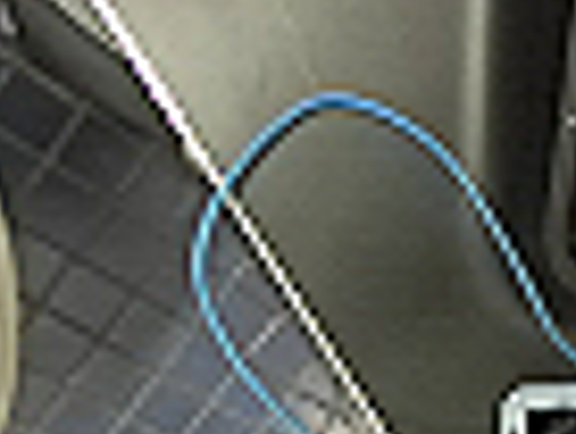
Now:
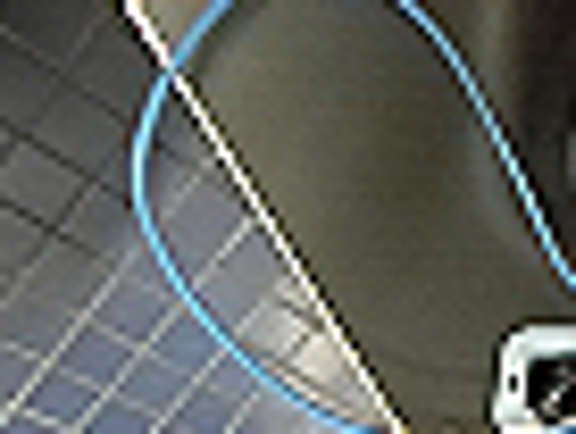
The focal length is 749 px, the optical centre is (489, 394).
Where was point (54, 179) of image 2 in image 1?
[103, 295]
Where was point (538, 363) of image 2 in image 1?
[534, 415]
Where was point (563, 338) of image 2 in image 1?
[555, 395]
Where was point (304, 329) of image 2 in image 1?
[328, 420]
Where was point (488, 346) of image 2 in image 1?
[489, 404]
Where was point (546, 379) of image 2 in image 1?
[543, 431]
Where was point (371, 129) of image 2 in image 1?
[383, 226]
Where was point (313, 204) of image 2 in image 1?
[337, 289]
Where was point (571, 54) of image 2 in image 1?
[543, 157]
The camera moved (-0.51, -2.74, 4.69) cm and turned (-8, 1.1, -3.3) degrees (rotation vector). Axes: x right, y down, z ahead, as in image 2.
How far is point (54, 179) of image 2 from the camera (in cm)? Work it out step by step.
In image 1: (103, 295)
Lens distortion: small
Corrected for the turn = (103, 295) rotated by (8, -1.1, 3.3) degrees = (82, 161)
Shift in x = 82 - 54 = 28 px
Pixels from centre = 82 - 489 = -407 px
Depth = (focal length * move right - pixels from centre * move ahead) / shift = (749 * (-0.51) - (-407) * 4.69) / 28 = (-381.99 - (-1908.83)) / 28 = 1526.84 / 28 = 54.5 cm
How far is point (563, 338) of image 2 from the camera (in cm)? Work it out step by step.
In image 1: (555, 395)
Lens distortion: small
Corrected for the turn = (555, 395) rotated by (8, -1.1, 3.3) degrees = (544, 293)
Shift in y = 293 - 338 = -45 px
Pixels from centre = 293 - 394 = -101 px
Depth = (focal length * move down - pixels from centre * move ahead) / shift = (749 * (-2.74) - (-101) * 4.69) / (-45) = (-2052.26 - (-473.69)) / (-45) = -1578.57 / (-45) = 35.1 cm
